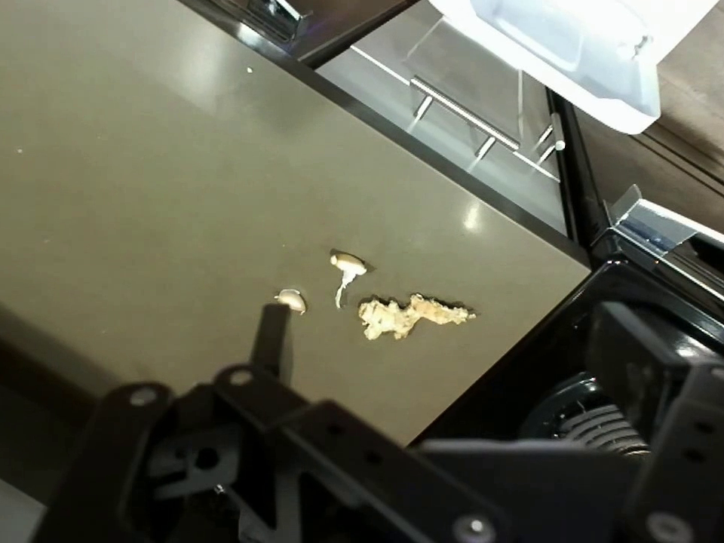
Please give distance of the peel strip at (349, 264) from the dark counter at (118, 188). Tell me briefly.
Answer: Around 25.0 cm.
please estimate depth for the dark counter at (118, 188)
Tell me briefly.
Answer: Estimated at 55.5 cm.
Need to know the nearer one: the spot at pixel (108, 332) or the spot at pixel (464, 129). Answer in a sentence.
Answer: The spot at pixel (464, 129) is closer to the camera.
How far is the peel strip at (349, 264) from where the picture was taken? Tell me briefly.
Answer: 52.6 cm.
Guess how far the spot at pixel (432, 417) is from the lens. Answer in a sentence.
Answer: The depth is 60.1 cm.
